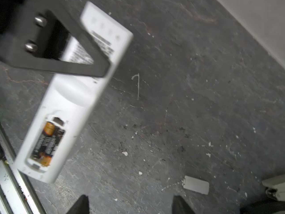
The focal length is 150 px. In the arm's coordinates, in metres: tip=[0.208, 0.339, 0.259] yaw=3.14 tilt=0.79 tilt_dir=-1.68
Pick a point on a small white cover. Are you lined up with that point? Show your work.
Small white cover: at (196, 185)
Where the gripper would land, going straight down: (118, 179)
Offset right in the image ≈ 0.172 m
Offset up in the image ≈ -0.013 m
Image right, in the arm's axes = (cos(yaw), sin(yaw)) = (cos(3.14), sin(3.14)) = (-1.000, 0.002)
Image up, in the arm's axes = (-sin(yaw), cos(yaw)) = (-0.002, -1.000)
Move = offset right × image right + offset up × image up = 0.172 × (-1.000, 0.002) + (-0.013) × (-0.002, -1.000) = (-0.172, 0.013) m
New position = tip + move = (0.208, 0.339) + (-0.172, 0.013) = (0.036, 0.352) m
Distance to move = √((-0.172)² + 0.013²) = 0.172 m
Lined up (within 0.02 m)? 0.172 ≥ 0.02, so no
